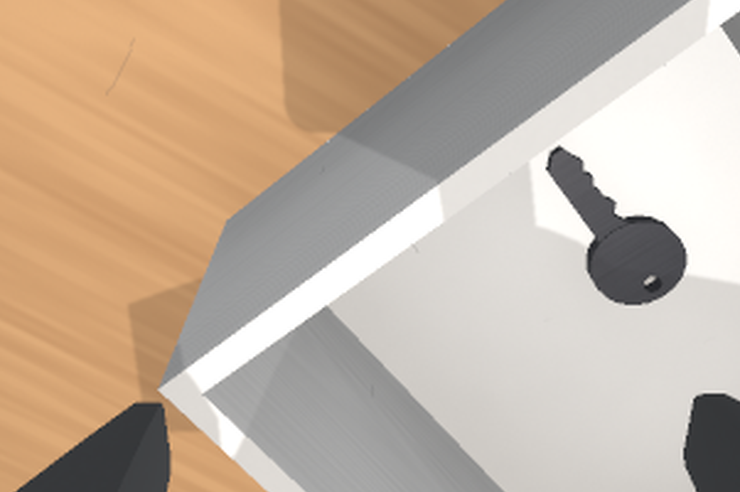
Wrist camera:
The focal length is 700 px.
Prompt: Would the gripper still be short of the bin at pixel (497,325) after advancing 82 mm in the direction it points?
(a) No (b) Yes
Response: a

Prompt: how much do we translate the arm in the plane normal to the approach direction to target pixel (561,431)
(a) 44 mm left and 58 mm up (b) 44 mm right and 58 mm down (c) 44 mm left and 58 mm down (d) 44 mm right and 58 mm up
Response: b

Prompt: At what distance from the camera does pixel (620,380) appear?
(a) 661 mm (b) 265 mm (c) 419 mm (d) 168 mm
Response: d

Prompt: From the tips of the fingers, how far is it to the key at pixel (620,239)?
(a) 78 mm (b) 23 mm (c) 43 mm (d) 13 mm
Response: a

Prompt: Is the bin at pixel (497,325) on the gripper's right or left side?
(a) right (b) left
Response: a

Prompt: Relative to my gripper, is pixel (620,380) on the left or the right?
(a) right (b) left
Response: a

Prompt: I need the approach-axis distance from the fingertips to pixel (561,431).
(a) 296 mm (b) 176 mm (c) 105 mm (d) 62 mm
Response: d

